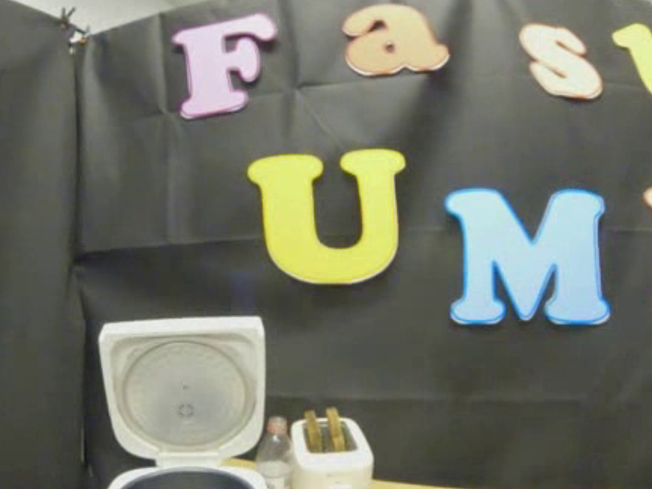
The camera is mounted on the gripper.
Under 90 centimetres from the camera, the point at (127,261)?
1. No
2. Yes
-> 1
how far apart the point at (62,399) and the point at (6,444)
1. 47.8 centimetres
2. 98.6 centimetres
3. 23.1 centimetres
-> 3
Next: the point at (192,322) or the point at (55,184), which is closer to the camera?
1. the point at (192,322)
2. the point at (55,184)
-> 1
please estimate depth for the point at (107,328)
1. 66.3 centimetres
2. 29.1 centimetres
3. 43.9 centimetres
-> 1
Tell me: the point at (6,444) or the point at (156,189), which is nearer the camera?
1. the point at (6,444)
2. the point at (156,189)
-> 1
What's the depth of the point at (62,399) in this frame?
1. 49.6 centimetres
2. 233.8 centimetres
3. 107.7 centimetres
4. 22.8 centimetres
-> 3
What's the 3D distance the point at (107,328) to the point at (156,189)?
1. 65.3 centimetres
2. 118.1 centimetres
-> 1
